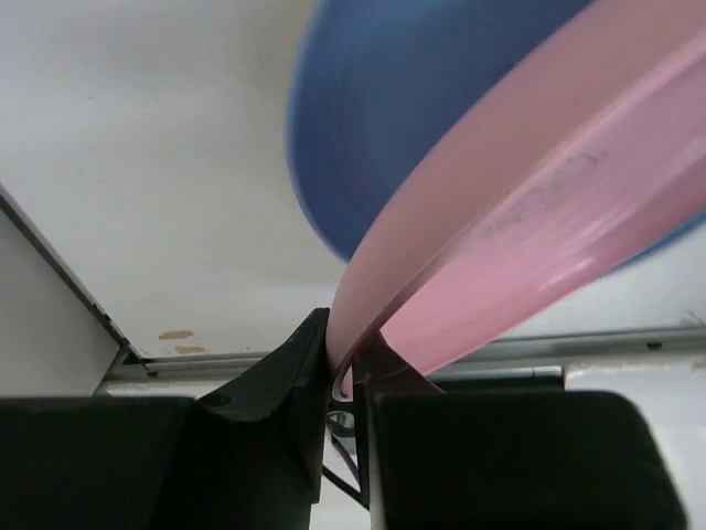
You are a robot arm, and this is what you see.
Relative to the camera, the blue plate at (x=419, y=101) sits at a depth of 0.189 m.
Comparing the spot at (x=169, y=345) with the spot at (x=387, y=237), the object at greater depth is the spot at (x=169, y=345).
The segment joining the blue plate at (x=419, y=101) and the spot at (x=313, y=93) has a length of 0.047 m.
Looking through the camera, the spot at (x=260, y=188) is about 0.242 m away.
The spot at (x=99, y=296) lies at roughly 0.315 m from the camera.
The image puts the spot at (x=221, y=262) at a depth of 0.282 m.
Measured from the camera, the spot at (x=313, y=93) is 0.175 m away.
